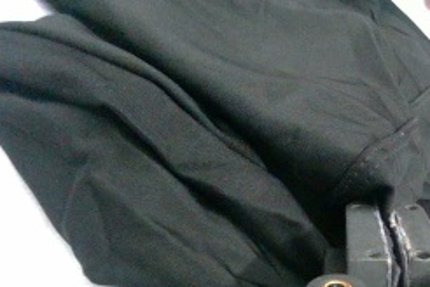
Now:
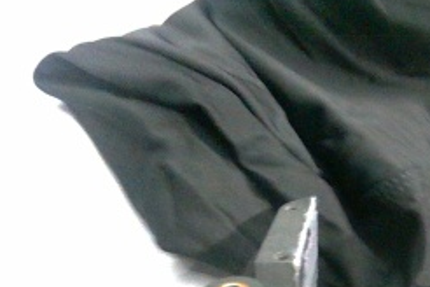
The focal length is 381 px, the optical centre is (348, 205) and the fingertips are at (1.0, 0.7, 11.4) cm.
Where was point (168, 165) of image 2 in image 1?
[95, 179]
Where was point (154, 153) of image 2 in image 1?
[78, 165]
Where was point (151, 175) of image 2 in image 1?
[76, 193]
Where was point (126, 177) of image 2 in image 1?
[49, 198]
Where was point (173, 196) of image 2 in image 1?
[103, 215]
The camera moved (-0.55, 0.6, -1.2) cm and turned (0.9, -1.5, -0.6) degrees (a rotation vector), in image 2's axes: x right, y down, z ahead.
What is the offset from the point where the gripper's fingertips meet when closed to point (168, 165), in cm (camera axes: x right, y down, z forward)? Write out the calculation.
In image 1: (95, 179)
Lens distortion: small
With the camera's turn undone = (95, 179) rotated by (-0.9, 1.5, 0.6) degrees = (110, 183)
Disparity in x = 110 - 168 = -58 px
Pixels from centre = 110 - 348 = -238 px
Depth = (focal length × move right - pixels from centre × move ahead) / disparity = (381 × (-0.55) - (-238) × (-1.2)) / (-58) = (-209.55 - 285.6) / (-58) = -495.15 / (-58) = 8.5 cm
Right of the camera = (x - centre x) × depth / focal length = (168 - 348) × 8.5 / 381 = -4.0 cm
Down from the camera = (y - centre y) × depth / focal length = (165 - 205) × 8.5 / 381 = -0.9 cm
From the fingertips = (right, down, depth) - fingertips = (-4.0, -0.9, 8.5) - (1.0, 0.7, 11.4) = (-5.0, -1.6, -2.9) cm
Between the fingers? no
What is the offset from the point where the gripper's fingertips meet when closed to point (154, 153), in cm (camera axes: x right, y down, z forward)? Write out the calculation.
In image 1: (78, 165)
Lens distortion: small
With the camera's turn undone = (78, 165) rotated by (-0.9, 1.5, 0.6) degrees = (94, 169)
Disparity in x = 94 - 154 = -60 px
Pixels from centre = 94 - 348 = -254 px
Depth = (focal length × move right - pixels from centre × move ahead) / disparity = (381 × (-0.55) - (-254) × (-1.2)) / (-60) = (-209.55 - 304.8) / (-60) = -514.35 / (-60) = 8.6 cm
Right of the camera = (x - centre x) × depth / focal length = (154 - 348) × 8.6 / 381 = -4.4 cm
Down from the camera = (y - centre y) × depth / focal length = (153 - 205) × 8.6 / 381 = -1.2 cm
From the fingertips = (right, down, depth) - fingertips = (-4.4, -1.2, 8.6) - (1.0, 0.7, 11.4) = (-5.4, -1.9, -2.8) cm
Between the fingers? no
